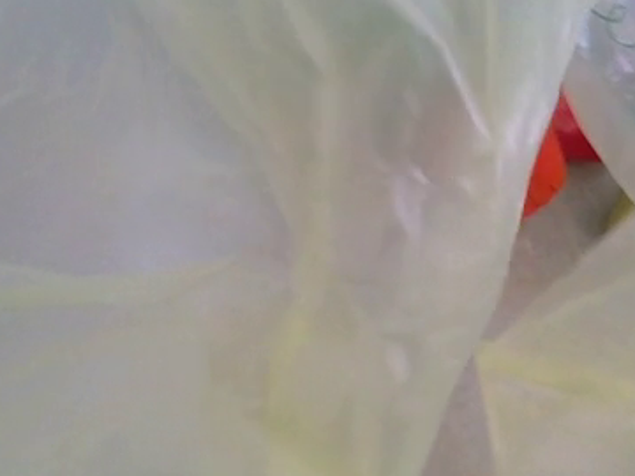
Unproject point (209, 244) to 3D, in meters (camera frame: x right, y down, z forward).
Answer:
(-0.043, 0.003, 0.286)

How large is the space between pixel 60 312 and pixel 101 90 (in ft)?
0.345

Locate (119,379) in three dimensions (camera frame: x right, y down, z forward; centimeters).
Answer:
(-6.8, 5.0, 24.8)

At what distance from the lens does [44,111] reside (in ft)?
1.011

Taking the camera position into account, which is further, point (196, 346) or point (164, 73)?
point (164, 73)

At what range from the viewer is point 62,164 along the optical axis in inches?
11.63

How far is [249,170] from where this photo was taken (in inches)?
12.15

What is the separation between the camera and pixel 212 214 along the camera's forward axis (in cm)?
29.4

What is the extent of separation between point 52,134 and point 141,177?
0.041m

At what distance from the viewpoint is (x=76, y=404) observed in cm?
24.0

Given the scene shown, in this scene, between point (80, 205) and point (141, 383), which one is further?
point (80, 205)

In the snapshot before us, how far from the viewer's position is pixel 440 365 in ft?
0.840

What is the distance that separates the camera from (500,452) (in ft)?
0.805

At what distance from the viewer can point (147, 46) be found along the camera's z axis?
1.104ft

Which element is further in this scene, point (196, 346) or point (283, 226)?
point (283, 226)

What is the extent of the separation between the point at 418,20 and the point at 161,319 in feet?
0.507
